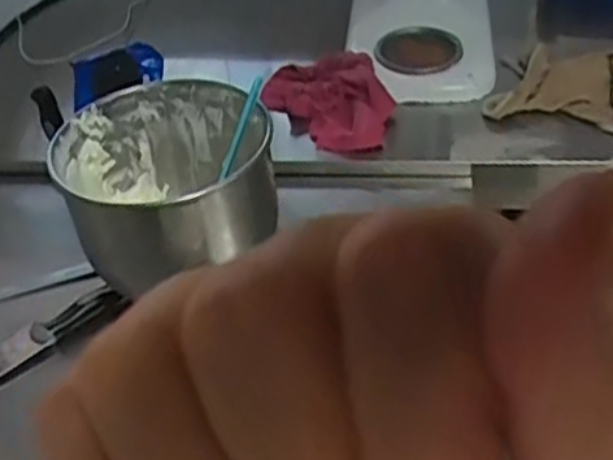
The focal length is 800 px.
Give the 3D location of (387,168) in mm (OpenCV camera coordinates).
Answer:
(115, -88, 1137)

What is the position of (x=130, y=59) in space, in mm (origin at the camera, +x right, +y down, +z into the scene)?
(-241, -234, 1099)

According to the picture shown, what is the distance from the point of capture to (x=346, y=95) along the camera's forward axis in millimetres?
1234

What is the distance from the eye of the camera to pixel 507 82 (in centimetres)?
150.5

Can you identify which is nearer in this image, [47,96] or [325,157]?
[47,96]

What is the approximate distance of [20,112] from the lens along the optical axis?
1.300m

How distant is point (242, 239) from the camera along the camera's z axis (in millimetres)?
876

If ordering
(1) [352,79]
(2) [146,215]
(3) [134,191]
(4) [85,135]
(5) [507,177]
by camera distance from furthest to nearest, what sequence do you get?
1. (1) [352,79]
2. (5) [507,177]
3. (3) [134,191]
4. (4) [85,135]
5. (2) [146,215]

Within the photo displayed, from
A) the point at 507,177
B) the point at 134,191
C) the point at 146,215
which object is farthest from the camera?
the point at 507,177

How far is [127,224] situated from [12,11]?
0.685 m

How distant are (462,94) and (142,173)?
0.543 meters

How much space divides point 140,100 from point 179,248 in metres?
0.204

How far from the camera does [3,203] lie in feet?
4.588

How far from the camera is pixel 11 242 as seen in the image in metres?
1.458

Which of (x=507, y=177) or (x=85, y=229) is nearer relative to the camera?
(x=85, y=229)

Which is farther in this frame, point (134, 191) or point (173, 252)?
point (134, 191)

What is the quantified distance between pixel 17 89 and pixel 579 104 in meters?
0.874

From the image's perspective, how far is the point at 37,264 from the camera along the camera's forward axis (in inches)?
58.12

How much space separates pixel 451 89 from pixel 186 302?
122.4 cm

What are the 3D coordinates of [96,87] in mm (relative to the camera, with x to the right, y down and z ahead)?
(-287, -195, 1097)

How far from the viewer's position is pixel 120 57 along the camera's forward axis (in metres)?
1.097

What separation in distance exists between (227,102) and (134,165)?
14.7cm

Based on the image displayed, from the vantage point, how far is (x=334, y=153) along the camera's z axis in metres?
1.169
